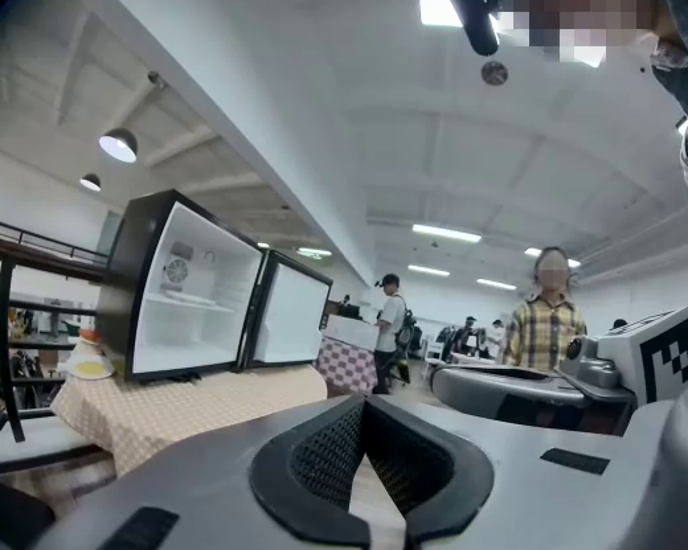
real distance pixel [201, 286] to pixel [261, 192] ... 13.3 ft
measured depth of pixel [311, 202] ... 7.7 ft
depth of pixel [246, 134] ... 4.3 ft
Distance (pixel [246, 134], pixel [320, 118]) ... 3.7 ft
